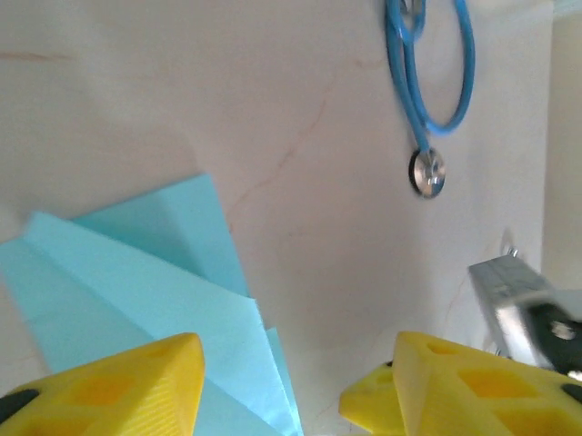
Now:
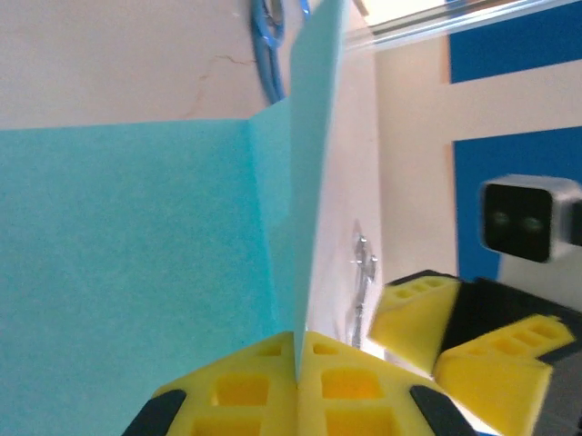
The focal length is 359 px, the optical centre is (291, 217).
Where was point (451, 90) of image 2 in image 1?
out of view
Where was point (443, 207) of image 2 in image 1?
out of view
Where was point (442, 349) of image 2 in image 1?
out of view
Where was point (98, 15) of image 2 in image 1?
[228, 44]
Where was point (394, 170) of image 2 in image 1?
[566, 168]
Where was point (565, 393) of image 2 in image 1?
out of view
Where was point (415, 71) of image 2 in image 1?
out of view
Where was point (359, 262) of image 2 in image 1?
hidden
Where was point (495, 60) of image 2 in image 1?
out of view
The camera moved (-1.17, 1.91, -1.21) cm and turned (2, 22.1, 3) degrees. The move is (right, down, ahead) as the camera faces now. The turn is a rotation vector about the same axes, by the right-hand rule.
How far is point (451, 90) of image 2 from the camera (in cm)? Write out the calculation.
In image 1: out of view, so can't triangulate
Depth ≈ 66.7 cm
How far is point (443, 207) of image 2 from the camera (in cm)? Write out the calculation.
In image 1: out of view, so can't triangulate
Depth ≈ 67.2 cm
